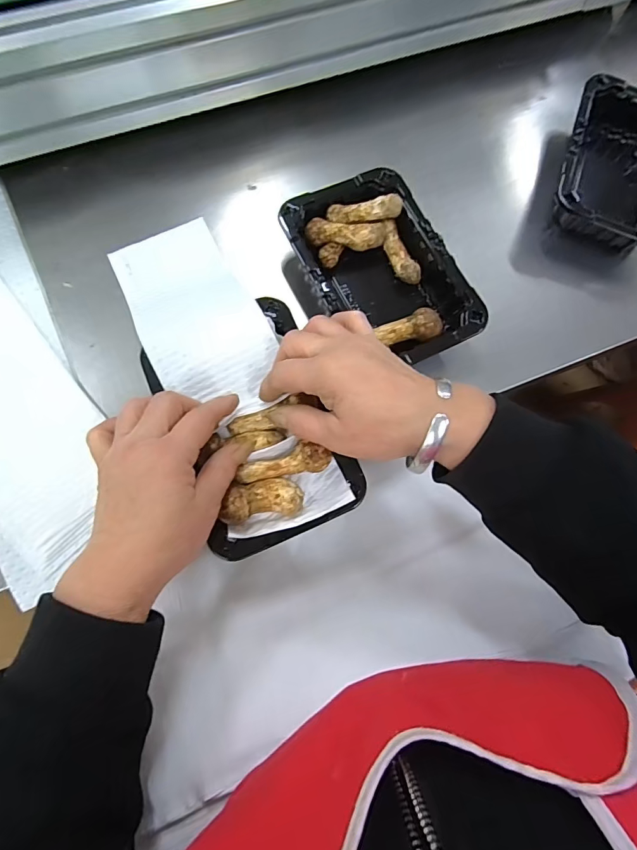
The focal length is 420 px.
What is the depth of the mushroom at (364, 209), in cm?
39.0
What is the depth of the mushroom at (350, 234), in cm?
39.0
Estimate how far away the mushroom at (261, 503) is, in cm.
30.5
